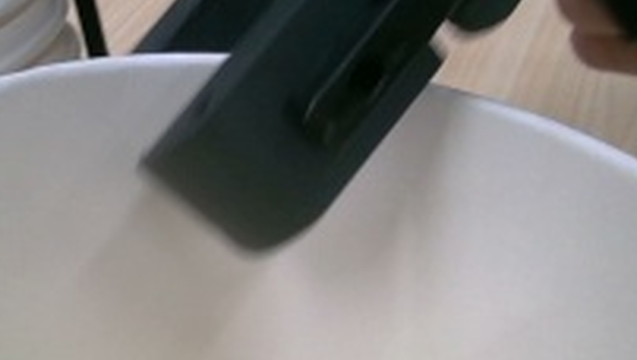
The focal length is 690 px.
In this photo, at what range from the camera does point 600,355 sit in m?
0.086

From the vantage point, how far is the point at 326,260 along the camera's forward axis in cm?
10.3

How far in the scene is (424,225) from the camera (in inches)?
3.85

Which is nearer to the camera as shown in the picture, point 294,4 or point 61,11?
point 294,4

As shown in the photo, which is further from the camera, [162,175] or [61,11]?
[61,11]

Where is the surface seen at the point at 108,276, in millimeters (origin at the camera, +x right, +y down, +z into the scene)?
(-30, 14, 93)

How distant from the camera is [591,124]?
270 mm

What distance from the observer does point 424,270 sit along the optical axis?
9.9 centimetres

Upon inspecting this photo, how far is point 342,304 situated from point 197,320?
2.2 cm

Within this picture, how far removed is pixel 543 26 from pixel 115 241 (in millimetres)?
270

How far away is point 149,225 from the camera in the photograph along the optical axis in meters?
0.096

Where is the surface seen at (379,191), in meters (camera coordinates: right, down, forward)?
(0.008, 0.001, 0.099)

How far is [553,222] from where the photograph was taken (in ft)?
0.294

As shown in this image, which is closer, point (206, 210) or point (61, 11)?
point (206, 210)

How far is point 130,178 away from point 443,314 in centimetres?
4.7

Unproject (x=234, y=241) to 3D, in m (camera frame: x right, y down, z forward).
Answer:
(-0.012, 0.009, 0.096)

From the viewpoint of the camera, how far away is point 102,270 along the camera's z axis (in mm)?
92

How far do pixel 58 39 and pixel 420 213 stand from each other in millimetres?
122

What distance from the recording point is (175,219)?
0.322ft

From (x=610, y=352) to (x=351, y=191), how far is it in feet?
0.120

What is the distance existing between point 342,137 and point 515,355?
0.116 feet
